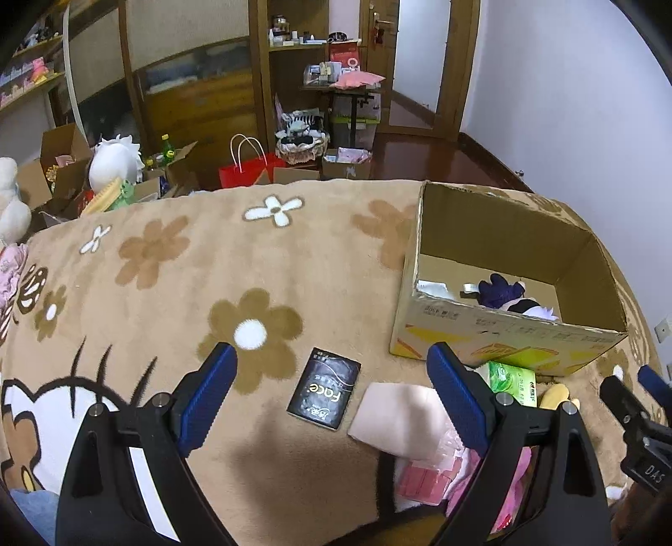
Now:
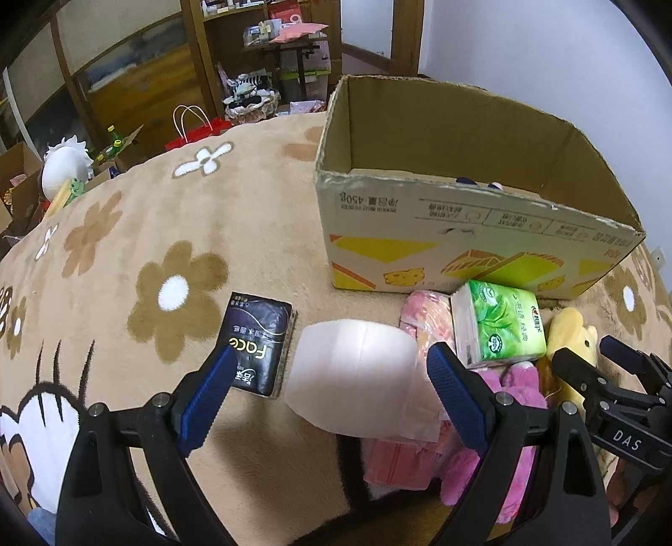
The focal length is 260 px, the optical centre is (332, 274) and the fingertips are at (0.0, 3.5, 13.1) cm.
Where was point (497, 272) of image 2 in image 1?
[509, 357]
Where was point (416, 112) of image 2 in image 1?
[471, 219]
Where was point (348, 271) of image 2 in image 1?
[408, 346]
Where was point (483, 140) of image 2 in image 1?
[517, 243]
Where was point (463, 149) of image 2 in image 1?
[501, 248]
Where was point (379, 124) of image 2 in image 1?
[440, 223]
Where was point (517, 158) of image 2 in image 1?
[541, 257]
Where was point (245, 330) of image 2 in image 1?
[324, 379]
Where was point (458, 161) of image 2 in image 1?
[495, 255]
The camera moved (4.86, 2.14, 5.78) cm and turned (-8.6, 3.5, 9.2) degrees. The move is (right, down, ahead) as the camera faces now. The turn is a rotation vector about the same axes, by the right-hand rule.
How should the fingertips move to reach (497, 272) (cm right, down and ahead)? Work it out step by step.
Match in image 1: (509, 357)
Lens distortion: too large to triangulate
Depth by eye: about 14.6 cm
Right of the camera: about 10.8 cm
Down from the camera: about -0.1 cm
From the fingertips = (right, down, depth) - fingertips = (10.8, -0.1, 14.6) - (0.0, 3.5, 13.1) = (10.8, -3.6, 1.5) cm
Between the fingers? no
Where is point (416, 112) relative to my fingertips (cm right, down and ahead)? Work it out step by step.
Match in image 1: (471, 219)
Lens distortion: too large to triangulate
Depth by eye: about 18.8 cm
Right of the camera: about 7.4 cm
Down from the camera: about -14.2 cm
From the fingertips = (right, down, depth) - fingertips = (7.4, -14.2, 18.8) - (0.0, 3.5, 13.1) = (7.4, -17.7, 5.7) cm
Between the fingers? no
